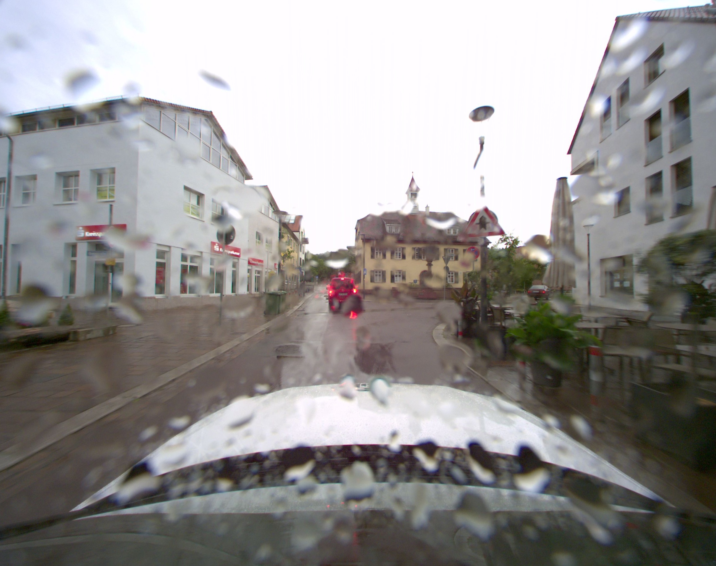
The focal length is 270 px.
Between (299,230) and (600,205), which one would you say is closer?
(600,205)

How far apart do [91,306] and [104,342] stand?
813 centimetres

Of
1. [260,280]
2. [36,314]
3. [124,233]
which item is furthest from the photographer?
[260,280]

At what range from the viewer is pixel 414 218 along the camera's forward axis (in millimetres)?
5910

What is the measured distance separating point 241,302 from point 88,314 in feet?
25.4

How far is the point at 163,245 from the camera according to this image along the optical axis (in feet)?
45.1

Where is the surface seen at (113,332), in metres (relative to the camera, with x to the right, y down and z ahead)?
(-6.82, 1.38, 7.31)

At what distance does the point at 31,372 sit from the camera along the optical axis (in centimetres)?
430

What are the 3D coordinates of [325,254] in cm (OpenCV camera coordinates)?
(-343, -242, 2431)

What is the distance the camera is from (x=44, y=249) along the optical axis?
43.7 ft

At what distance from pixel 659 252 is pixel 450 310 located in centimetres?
518

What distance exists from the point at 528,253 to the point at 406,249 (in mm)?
30592

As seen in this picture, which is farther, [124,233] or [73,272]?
[73,272]

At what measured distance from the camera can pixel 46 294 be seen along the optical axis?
520 inches

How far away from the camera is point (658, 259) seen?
2.31m

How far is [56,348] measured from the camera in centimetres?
608

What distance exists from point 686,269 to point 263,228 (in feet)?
96.8

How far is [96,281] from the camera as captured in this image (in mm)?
13182

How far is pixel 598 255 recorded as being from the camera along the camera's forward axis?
55.0 ft

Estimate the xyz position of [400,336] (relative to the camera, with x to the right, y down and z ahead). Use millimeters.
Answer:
(1047, 1526, 7575)

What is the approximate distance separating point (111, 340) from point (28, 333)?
5.31 ft

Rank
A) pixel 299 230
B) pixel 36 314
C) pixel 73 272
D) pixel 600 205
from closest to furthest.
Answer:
pixel 36 314 → pixel 73 272 → pixel 600 205 → pixel 299 230

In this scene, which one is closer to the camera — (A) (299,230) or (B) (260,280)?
(B) (260,280)
